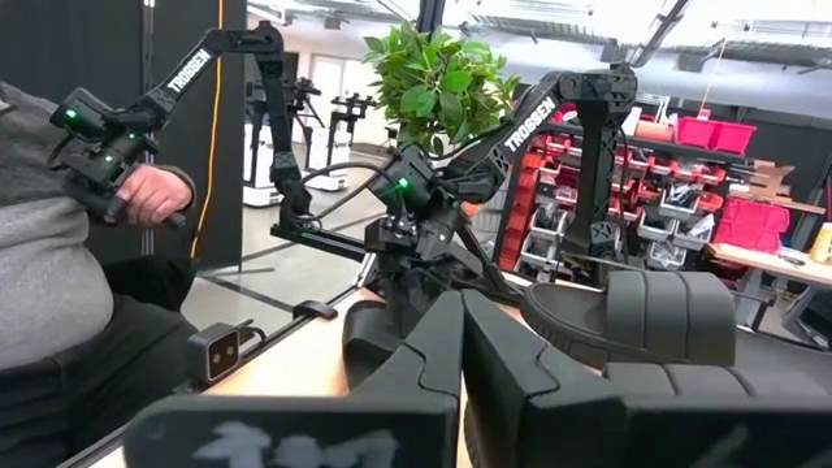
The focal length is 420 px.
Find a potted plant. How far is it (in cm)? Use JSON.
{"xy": [446, 90], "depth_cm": 53.8}
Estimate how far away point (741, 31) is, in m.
3.325
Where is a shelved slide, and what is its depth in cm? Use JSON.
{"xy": [657, 320], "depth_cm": 26.2}
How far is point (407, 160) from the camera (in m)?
0.529
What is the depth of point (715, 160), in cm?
168.9
